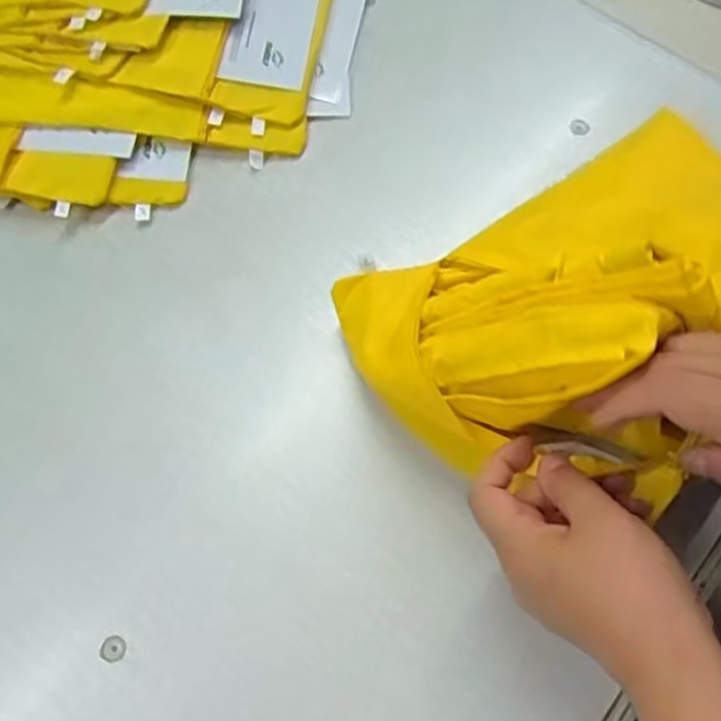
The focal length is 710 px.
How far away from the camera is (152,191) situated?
534 millimetres

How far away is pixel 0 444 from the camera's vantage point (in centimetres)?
47.2

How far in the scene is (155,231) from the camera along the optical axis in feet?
1.73

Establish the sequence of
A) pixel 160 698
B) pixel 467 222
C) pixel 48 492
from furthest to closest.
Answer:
pixel 467 222 > pixel 48 492 > pixel 160 698

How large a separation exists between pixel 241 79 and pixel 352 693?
0.44m

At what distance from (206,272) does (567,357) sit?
0.29 m

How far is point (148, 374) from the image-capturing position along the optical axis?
486 millimetres

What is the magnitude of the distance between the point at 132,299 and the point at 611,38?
1.454 ft

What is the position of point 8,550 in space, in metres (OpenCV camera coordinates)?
(-0.213, 0.116, 0.448)

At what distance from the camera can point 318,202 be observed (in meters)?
0.54

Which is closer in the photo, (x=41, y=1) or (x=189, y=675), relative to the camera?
(x=189, y=675)

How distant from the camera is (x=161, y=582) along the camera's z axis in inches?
16.96

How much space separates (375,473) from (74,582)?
0.623 ft

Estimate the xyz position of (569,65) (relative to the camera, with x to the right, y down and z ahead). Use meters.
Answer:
(0.172, -0.242, 0.581)

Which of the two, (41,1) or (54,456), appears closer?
(54,456)

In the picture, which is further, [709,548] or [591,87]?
[591,87]

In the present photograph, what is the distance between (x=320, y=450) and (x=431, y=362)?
0.11 m

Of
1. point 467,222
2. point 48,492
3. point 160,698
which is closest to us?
point 160,698

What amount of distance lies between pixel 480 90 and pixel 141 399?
355mm

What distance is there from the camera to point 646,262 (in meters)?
0.32

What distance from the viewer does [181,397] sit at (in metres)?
0.48

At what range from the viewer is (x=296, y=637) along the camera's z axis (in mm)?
413

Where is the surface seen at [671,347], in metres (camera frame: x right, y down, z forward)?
(0.137, -0.006, 0.306)
